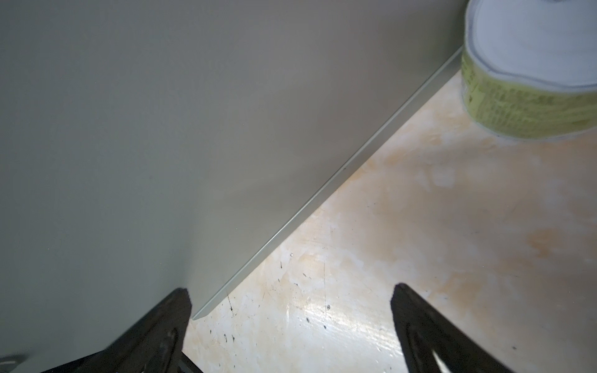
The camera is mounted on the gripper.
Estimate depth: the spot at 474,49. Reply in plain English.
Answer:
0.098 m.
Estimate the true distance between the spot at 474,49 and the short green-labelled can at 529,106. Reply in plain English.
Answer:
0.035 m or so.
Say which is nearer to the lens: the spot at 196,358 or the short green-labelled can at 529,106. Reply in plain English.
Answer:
The short green-labelled can at 529,106 is closer.
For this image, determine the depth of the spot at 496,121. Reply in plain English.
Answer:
0.120 m, roughly.
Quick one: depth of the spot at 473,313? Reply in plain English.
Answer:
The camera is 0.126 m from the spot at 473,313.
